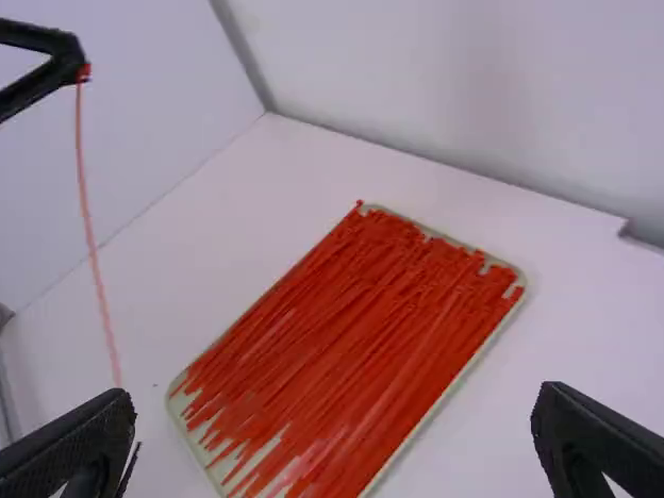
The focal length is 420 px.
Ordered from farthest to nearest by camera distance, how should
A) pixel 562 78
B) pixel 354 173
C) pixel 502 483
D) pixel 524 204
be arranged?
pixel 354 173
pixel 524 204
pixel 562 78
pixel 502 483

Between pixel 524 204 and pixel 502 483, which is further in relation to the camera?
pixel 524 204

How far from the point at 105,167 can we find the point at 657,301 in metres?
0.81

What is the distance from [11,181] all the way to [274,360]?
52.6cm

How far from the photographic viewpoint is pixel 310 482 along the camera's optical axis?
1.240 ft

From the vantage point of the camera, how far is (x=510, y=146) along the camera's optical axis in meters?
0.53

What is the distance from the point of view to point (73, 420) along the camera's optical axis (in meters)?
0.07

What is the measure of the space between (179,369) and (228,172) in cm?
41.1

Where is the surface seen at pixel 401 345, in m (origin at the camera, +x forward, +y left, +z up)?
(0.435, -0.073, -0.101)

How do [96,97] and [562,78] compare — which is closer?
[562,78]

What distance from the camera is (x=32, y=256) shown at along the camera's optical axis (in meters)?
0.71

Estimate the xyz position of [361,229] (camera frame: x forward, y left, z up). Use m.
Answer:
(0.568, -0.040, 0.026)

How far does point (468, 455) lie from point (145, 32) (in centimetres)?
77.5

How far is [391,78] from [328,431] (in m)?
0.48

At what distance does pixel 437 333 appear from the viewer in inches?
16.94

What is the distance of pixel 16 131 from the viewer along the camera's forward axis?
633 millimetres

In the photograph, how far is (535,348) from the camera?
39.7 cm

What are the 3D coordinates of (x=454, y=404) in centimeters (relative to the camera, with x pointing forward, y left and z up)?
(38.7, -11.5, -14.6)

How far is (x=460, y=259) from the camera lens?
482 millimetres

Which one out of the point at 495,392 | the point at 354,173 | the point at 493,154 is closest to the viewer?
the point at 495,392

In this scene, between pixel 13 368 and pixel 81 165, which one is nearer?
pixel 13 368

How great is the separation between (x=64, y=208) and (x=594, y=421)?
32.54 inches

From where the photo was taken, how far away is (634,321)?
383mm
